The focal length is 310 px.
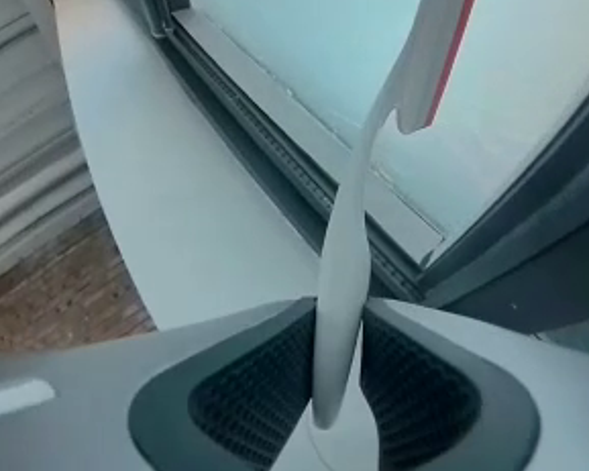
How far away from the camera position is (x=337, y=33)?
289mm

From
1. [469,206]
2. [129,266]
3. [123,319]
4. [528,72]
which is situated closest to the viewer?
[528,72]

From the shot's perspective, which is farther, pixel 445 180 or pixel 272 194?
pixel 272 194

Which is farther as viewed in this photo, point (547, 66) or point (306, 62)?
point (306, 62)

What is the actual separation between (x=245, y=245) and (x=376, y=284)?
7.86 inches

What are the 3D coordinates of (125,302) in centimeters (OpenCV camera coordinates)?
(-85.2, 36.5, 155.0)

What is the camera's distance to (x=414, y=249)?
35.5cm

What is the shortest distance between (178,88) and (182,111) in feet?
0.25

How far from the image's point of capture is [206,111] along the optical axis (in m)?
0.54

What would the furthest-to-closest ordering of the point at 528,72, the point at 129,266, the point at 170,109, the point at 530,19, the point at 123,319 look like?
the point at 123,319
the point at 170,109
the point at 129,266
the point at 528,72
the point at 530,19

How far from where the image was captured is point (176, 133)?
55.9 cm

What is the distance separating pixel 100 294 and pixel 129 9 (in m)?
1.36

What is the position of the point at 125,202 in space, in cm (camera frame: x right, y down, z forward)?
(-28.9, -4.4, 50.9)

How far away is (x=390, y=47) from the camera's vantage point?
239 millimetres

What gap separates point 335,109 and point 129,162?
1.294ft

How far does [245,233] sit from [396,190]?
0.765 feet

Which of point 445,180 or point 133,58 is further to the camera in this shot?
point 133,58

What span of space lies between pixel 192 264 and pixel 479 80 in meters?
0.43

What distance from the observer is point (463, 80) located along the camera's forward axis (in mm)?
194

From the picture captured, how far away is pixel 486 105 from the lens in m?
0.19

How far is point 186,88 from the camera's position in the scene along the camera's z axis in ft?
1.90

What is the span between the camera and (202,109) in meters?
0.55

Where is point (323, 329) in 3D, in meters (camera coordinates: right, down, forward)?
(0.009, 0.031, 0.104)
